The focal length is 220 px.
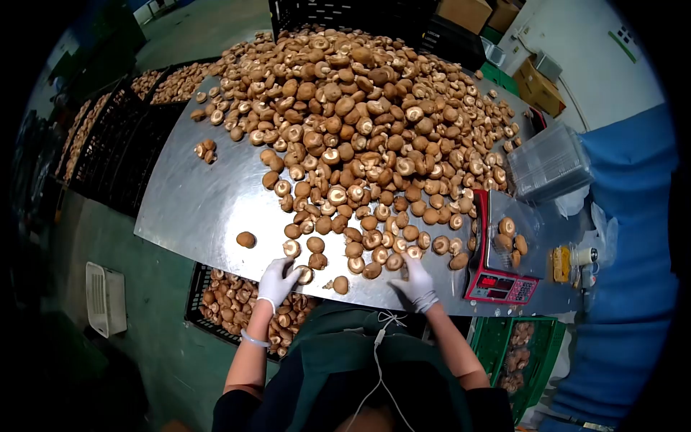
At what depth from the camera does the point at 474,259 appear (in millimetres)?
544

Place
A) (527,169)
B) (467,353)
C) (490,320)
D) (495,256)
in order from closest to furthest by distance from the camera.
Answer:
1. (467,353)
2. (495,256)
3. (527,169)
4. (490,320)

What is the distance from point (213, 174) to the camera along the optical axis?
1.920 ft

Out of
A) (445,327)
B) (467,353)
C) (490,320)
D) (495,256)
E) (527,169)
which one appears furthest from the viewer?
(490,320)

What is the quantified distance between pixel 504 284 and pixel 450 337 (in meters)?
0.285

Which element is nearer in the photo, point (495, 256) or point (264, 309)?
point (264, 309)

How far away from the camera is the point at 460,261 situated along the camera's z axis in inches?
20.82

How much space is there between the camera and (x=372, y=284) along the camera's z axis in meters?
0.542

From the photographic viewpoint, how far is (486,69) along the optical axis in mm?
1266

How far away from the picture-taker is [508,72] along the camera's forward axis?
1386 millimetres

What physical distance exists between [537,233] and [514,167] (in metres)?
0.246

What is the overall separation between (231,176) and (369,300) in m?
0.521

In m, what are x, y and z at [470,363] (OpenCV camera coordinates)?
(0.245, 0.282, 0.321)

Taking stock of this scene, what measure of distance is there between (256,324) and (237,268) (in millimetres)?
202

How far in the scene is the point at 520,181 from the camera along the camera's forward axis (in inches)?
22.43

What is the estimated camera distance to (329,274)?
0.540m

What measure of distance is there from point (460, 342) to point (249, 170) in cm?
69.2

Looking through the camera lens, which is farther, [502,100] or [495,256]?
[502,100]

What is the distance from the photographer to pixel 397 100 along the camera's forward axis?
21.87 inches

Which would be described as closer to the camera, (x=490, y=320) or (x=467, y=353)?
(x=467, y=353)

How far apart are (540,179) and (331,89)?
2.201 feet

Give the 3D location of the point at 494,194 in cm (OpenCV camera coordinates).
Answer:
(41.2, -7.5, 51.7)

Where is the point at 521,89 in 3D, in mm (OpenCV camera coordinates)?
(1620, -1221, 1289)
